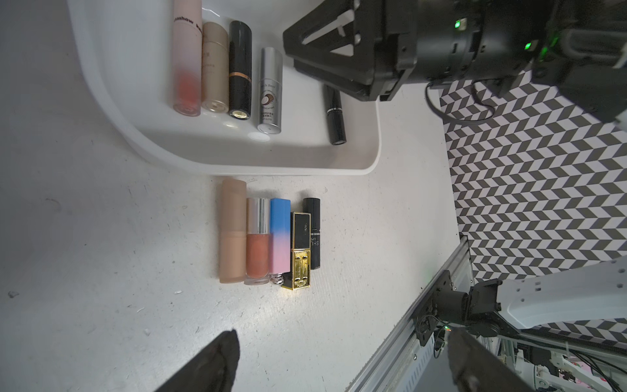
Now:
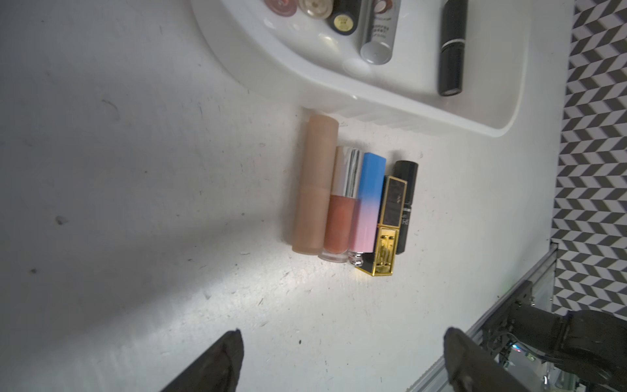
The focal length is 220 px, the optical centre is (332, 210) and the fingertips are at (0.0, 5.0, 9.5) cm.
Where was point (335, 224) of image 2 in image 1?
[253, 256]
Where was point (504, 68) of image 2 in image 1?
[367, 126]
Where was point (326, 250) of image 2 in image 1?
[249, 277]
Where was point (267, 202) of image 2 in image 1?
[193, 249]
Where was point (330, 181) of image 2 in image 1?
[245, 224]
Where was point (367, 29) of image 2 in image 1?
[259, 114]
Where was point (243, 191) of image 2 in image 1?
[172, 244]
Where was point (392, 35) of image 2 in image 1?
[276, 117]
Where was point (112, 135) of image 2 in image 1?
[54, 222]
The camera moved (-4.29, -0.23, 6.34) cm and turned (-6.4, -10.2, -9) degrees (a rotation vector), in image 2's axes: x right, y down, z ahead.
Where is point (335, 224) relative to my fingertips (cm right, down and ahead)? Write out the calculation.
Match in image 1: (253, 256)
Lens distortion: small
Without the rotation = (253, 256) rotated by (6.4, 10.2, 9) degrees = (292, 220)
Parallax in x = 292 − 335 = -43 px
Pixels from centre = 292 − 332 = -40 px
Depth = (focal length × move right − pixels from centre × move ahead) / parallax = (220 × (-4.29) − (-40) × 6.34) / (-43) = (-943.8 − (-253.6)) / (-43) = -690.2 / (-43) = 16.1 cm
Right of the camera = (x − centre x) × depth / focal length = (335 − 332) × 16.1 / 220 = 0.2 cm
Down from the camera = (y − centre y) × depth / focal length = (224 − 210) × 16.1 / 220 = 1.0 cm
From the fingertips = (right, down, depth) − fingertips = (0.2, 1.0, 16.1) − (0.0, 5.0, 9.5) = (0.2, -4.0, 6.6) cm
Would closing now pinch that exact spot? no
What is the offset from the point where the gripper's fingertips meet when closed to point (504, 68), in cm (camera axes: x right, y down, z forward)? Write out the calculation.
Match in image 1: (367, 126)
Lens distortion: small
Without the rotation = (367, 126) rotated by (6.4, 10.2, 9) degrees = (428, 102)
Parallax in x = 428 − 504 = -76 px
Pixels from centre = 428 − 332 = 96 px
Depth = (focal length × move right − pixels from centre × move ahead) / parallax = (220 × (-4.29) − 96 × 6.34) / (-76) = (-943.8 − 608.64) / (-76) = -1552.44 / (-76) = 20.4 cm
Right of the camera ≈ 15.9 cm
Down from the camera ≈ -12.4 cm
From the fingertips = (right, down, depth) − fingertips = (15.9, -12.4, 20.4) − (0.0, 5.0, 9.5) = (15.9, -17.4, 10.9) cm
Would closing now pinch that exact spot? no
